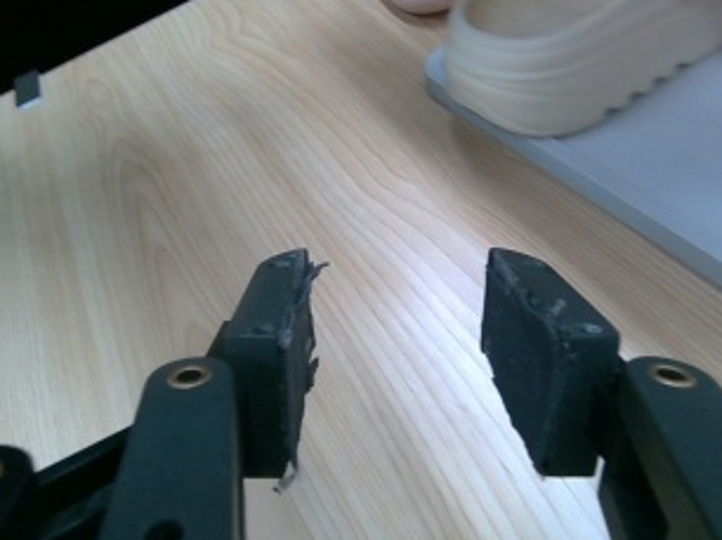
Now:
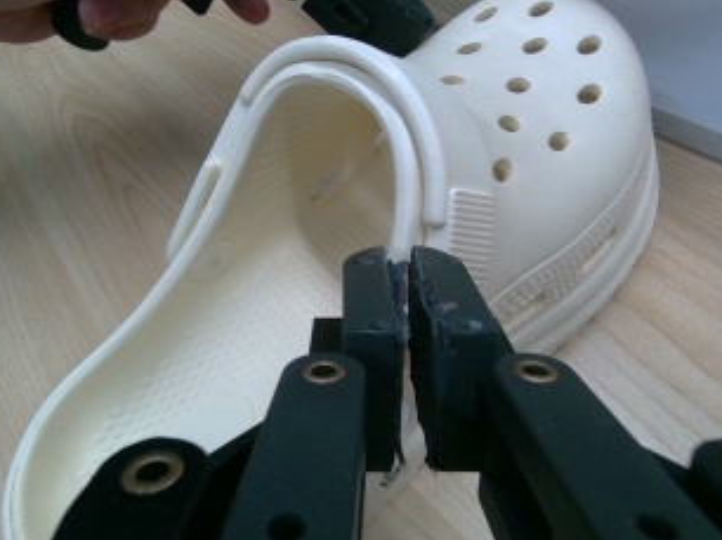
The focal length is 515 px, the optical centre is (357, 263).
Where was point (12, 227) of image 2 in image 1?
[51, 273]
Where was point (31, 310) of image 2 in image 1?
[54, 367]
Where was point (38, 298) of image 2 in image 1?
[62, 355]
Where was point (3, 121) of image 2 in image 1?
[61, 156]
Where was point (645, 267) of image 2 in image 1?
hidden
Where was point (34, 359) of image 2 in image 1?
[48, 421]
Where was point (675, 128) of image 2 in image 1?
out of view
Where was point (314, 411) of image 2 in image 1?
on the gripper
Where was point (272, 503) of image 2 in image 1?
on the gripper
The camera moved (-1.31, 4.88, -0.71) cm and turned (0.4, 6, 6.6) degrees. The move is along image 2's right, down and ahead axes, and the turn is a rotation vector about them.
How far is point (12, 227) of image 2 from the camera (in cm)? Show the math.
Match in image 1: (51, 273)
Lens distortion: small
With the camera's turn undone = (51, 273) rotated by (-0.4, -6, -6.6) degrees = (-23, 318)
Parallax in y = 318 - 227 = 91 px
Pixels from centre = 318 - 263 = 55 px
Depth = (focal length * move down - pixels from centre * move ahead) / parallax = (515 * 4.88 - 55 * (-0.71)) / 91 = (2513.2 - (-39.05)) / 91 = 2552.25 / 91 = 28.0 cm
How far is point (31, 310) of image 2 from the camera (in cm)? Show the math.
Match in image 1: (54, 367)
Lens distortion: small
With the camera's turn undone = (54, 367) rotated by (-0.4, -6, -6.6) degrees = (-8, 418)
Parallax in y = 418 - 310 = 108 px
Pixels from centre = 418 - 263 = 155 px
Depth = (focal length * move down - pixels from centre * move ahead) / parallax = (515 * 4.88 - 155 * (-0.71)) / 108 = (2513.2 - (-110.05)) / 108 = 2623.25 / 108 = 24.3 cm
